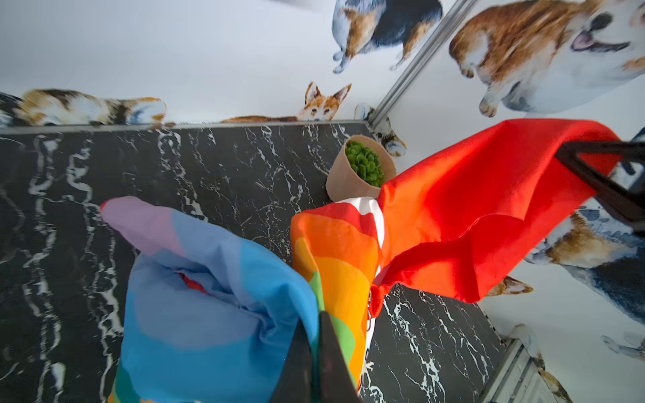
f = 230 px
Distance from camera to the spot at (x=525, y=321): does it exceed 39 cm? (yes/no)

Yes

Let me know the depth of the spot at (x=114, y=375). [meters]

About 0.271 m from the camera.

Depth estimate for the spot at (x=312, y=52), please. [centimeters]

Roughly 48.8 cm from the viewpoint.

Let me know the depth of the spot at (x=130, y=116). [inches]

Roughly 17.0 in from the viewpoint.

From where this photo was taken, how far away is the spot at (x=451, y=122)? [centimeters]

60.8 cm or so.

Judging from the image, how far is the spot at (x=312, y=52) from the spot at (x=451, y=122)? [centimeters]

40.6 cm or so.

